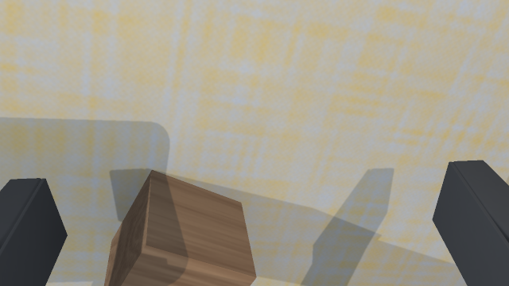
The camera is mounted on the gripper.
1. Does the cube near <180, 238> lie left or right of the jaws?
Hmm, left.
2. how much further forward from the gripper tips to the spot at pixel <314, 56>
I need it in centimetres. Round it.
That'd be 2 cm.
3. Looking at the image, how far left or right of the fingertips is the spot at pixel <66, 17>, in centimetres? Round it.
My estimate is 4 cm left.
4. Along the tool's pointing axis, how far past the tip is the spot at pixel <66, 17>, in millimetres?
15 mm in the pointing direction.
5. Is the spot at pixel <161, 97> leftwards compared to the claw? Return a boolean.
True
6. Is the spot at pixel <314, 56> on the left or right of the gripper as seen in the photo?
Right, that's it.
